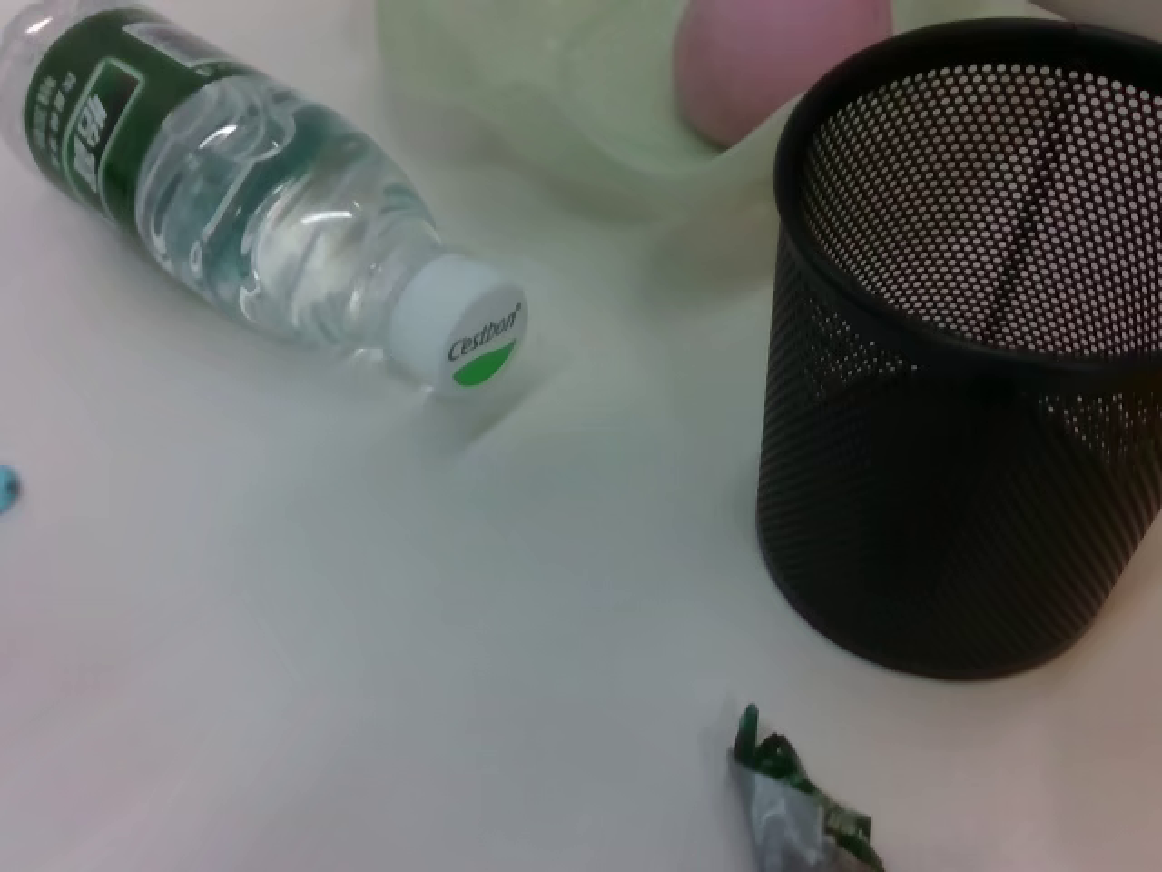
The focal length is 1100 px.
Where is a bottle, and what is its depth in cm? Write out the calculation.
Pixel: (275, 202)
Opposite edges: (210, 305), (320, 106)
Apparent size = √((320 - 210)² + (305 - 106)²) = 227 px
Actual size ≈ 5.6 cm
Depth = focal length × actual size / apparent size = 1100 × 5.6 / 227 = 27.1 cm
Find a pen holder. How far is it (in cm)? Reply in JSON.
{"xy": [963, 364], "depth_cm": 15.6}
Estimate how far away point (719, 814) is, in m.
0.219
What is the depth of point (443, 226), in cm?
32.7
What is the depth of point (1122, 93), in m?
0.194
